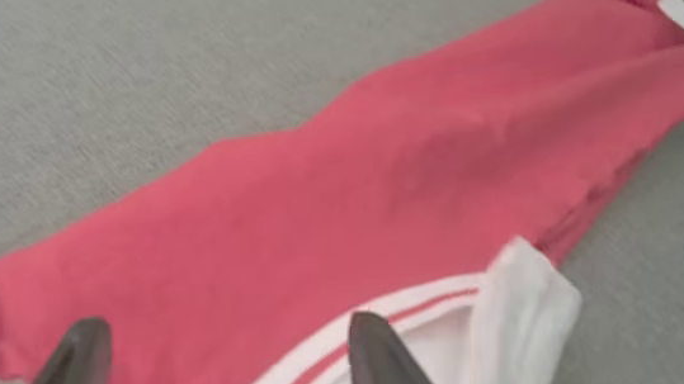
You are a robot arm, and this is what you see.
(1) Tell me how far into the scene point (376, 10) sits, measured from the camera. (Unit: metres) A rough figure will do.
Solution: Its depth is about 0.37 metres.
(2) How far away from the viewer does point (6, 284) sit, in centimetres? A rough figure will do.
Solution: Roughly 15 centimetres.
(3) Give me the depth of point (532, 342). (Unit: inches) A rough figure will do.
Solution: That's 7 inches.
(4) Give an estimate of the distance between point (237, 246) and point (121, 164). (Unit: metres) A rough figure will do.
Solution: Roughly 0.08 metres.
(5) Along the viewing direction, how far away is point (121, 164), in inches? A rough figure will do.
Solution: 9 inches.
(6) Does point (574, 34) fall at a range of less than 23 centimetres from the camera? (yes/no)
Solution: No.
